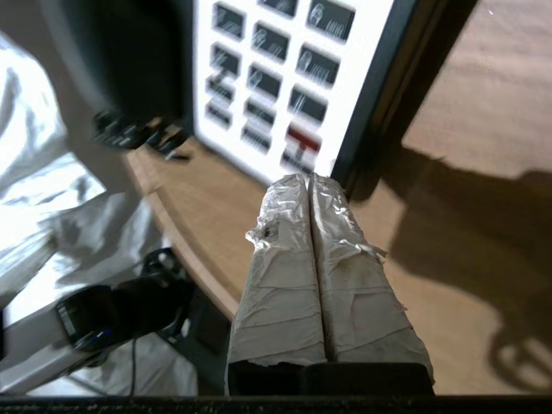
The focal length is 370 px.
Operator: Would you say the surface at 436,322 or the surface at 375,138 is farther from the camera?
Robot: The surface at 436,322
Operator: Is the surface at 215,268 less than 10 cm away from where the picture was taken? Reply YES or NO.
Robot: NO
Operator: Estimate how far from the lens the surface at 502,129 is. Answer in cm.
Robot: 12.7 cm
